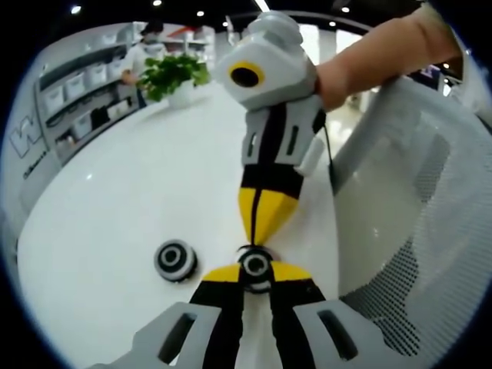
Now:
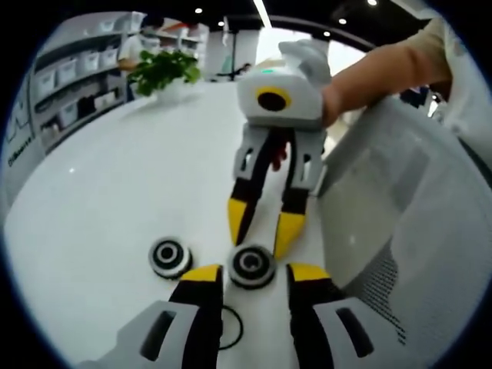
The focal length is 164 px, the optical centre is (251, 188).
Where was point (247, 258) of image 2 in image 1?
[252, 261]
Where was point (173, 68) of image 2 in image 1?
[180, 72]
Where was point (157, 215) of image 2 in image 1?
[166, 218]
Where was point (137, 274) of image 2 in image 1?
[145, 276]
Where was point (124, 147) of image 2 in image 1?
[137, 153]
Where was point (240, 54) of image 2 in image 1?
hidden
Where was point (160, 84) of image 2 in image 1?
[169, 88]
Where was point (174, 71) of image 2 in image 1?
[182, 74]
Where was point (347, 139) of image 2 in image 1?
[360, 126]
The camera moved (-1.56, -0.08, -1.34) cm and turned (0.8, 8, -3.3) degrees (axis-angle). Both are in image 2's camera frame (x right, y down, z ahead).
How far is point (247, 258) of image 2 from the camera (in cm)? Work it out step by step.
Match in image 1: (252, 261)
Lens distortion: small
With the camera's turn undone = (252, 261) rotated by (-0.8, -8, 3.3) degrees = (225, 264)
Shift in x = 225 - 247 = -22 px
Pixels from centre = 225 - 251 = -26 px
Depth = (focal length * move right - pixels from centre * move ahead) / shift = (164 * (-1.56) - (-26) * (-1.34)) / (-22) = (-255.84 - 34.84) / (-22) = -290.68 / (-22) = 13.2 cm
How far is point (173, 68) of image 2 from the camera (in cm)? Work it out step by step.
Match in image 1: (180, 72)
Lens distortion: too large to triangulate
Depth ≈ 50.0 cm
